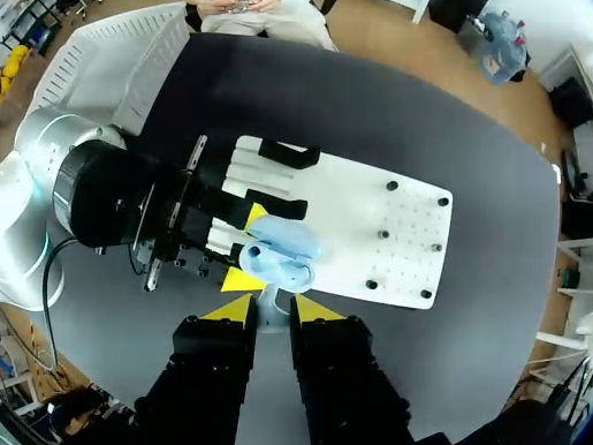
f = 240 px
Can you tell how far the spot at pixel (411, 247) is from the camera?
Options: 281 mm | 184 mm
281 mm
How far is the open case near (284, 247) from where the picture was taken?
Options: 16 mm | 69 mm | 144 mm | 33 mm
144 mm
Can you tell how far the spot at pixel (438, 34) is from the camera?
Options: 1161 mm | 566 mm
1161 mm
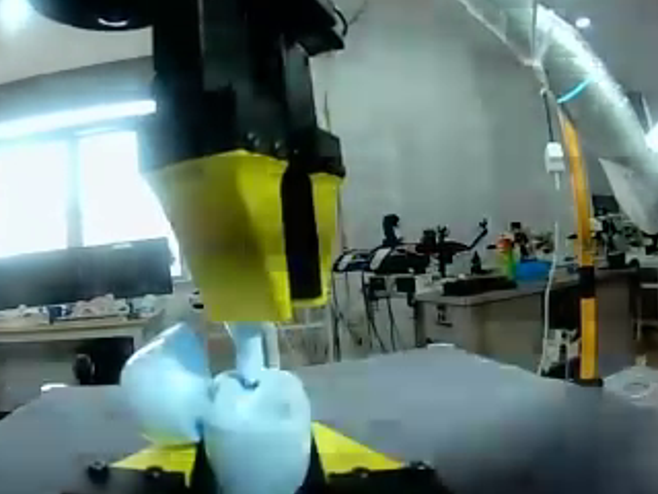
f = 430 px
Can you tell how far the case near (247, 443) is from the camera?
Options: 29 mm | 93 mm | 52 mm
93 mm
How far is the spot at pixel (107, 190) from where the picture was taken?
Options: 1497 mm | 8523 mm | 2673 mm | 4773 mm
2673 mm
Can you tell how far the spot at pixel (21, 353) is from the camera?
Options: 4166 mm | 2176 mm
2176 mm
